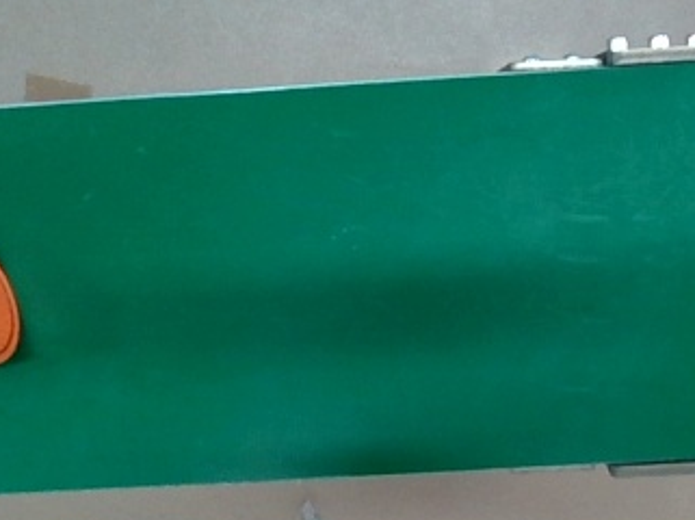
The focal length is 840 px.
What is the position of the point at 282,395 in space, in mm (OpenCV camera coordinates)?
(-24, 52, 322)

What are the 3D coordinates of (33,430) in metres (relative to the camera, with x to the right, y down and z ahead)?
(-0.122, 0.067, 0.335)

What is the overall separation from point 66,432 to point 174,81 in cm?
15.6

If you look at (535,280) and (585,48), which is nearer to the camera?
(535,280)

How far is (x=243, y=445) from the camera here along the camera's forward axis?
32.7 cm

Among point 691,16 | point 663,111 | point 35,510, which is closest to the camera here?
point 663,111

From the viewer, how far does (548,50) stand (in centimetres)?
35.9

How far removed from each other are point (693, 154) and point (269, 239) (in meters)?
0.157

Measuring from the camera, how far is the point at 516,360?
310 mm

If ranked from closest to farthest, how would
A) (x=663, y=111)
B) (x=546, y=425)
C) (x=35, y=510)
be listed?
1. (x=663, y=111)
2. (x=546, y=425)
3. (x=35, y=510)

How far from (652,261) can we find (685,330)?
30 millimetres

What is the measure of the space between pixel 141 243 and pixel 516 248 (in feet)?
0.453

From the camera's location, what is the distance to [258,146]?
1.012 ft

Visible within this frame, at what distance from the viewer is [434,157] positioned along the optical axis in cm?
30.2

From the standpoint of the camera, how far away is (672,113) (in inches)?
11.44

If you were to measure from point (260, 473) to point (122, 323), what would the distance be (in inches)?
3.07

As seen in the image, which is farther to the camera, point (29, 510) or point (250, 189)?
point (29, 510)

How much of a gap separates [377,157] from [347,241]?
0.033 metres

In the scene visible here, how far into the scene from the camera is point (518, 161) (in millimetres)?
299

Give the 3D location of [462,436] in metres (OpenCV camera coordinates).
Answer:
(0.044, 0.068, 0.317)

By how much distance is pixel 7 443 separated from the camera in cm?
33.7

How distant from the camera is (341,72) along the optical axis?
371mm

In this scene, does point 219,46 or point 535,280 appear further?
point 219,46
